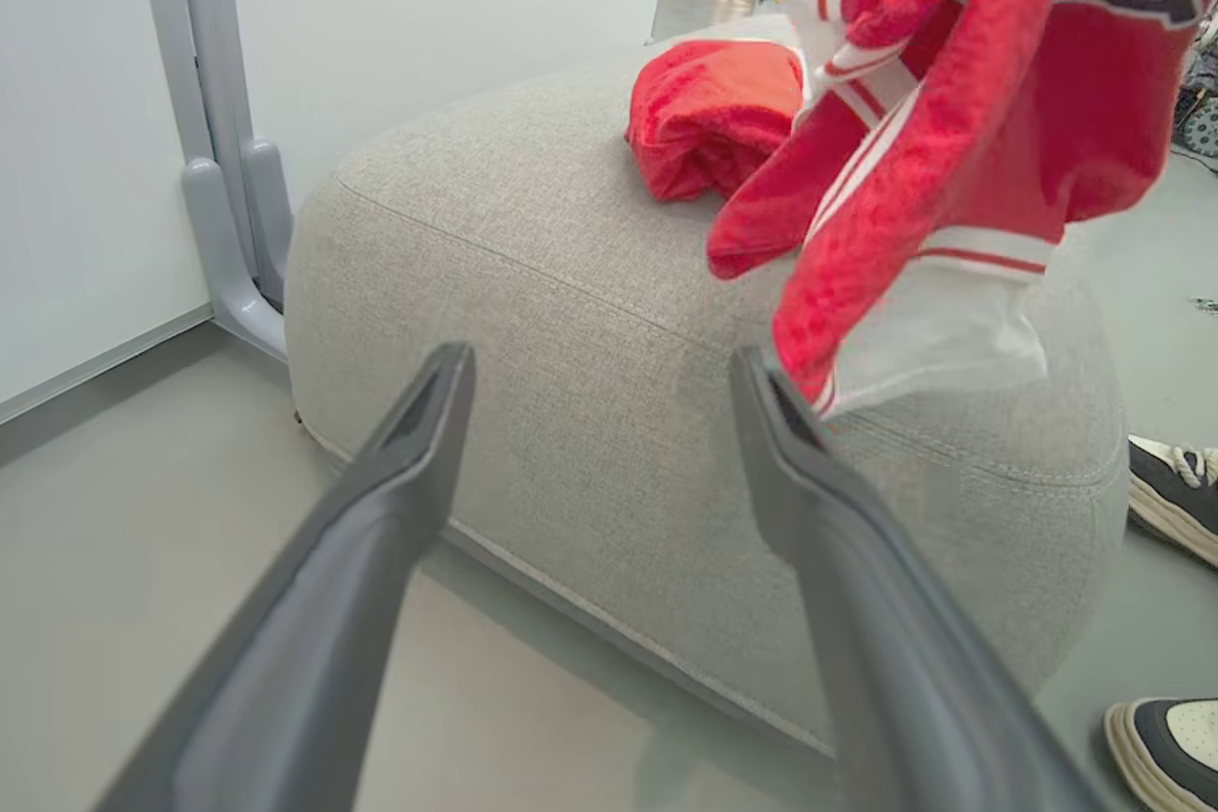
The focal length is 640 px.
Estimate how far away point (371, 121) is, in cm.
78.0
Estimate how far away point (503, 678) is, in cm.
49.5
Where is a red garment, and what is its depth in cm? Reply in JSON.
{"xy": [719, 90], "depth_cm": 34.6}
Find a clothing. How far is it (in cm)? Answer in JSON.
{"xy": [993, 13], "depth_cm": 15.6}
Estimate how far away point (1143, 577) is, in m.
0.662
